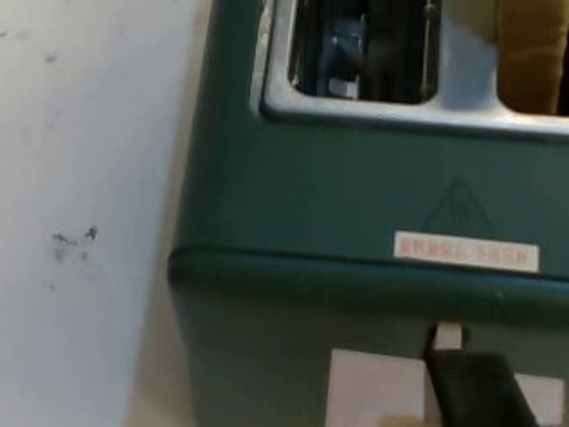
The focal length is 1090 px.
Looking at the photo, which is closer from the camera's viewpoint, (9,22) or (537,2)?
(537,2)

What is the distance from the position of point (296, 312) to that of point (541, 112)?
0.273 feet

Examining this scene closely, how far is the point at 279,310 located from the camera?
239mm

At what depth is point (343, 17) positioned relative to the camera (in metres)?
0.373

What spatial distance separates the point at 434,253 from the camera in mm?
232

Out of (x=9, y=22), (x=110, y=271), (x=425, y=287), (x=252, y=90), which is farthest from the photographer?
(x=9, y=22)

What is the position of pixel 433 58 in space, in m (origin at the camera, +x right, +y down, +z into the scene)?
(0.035, -0.037, 0.261)

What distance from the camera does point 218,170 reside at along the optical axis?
0.796 ft

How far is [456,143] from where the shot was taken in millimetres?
243

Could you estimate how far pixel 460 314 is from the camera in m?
0.232

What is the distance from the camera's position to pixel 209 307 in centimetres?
24.2

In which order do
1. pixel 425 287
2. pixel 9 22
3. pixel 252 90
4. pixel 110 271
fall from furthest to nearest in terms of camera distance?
pixel 9 22, pixel 110 271, pixel 252 90, pixel 425 287

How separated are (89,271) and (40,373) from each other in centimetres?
4.3

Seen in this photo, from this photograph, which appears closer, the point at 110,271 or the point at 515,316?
the point at 515,316

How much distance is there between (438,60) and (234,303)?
74 millimetres

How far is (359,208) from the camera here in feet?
0.776

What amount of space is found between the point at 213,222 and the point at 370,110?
0.044 m

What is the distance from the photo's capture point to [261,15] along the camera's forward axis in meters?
0.264

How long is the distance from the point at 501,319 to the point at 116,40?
0.886 ft

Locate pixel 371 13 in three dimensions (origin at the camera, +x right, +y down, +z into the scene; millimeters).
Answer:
(30, -69, 379)

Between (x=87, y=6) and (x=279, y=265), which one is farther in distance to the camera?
(x=87, y=6)

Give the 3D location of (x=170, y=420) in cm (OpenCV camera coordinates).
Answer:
(-4.0, 7.2, 37.9)

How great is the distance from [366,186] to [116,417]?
0.178 m
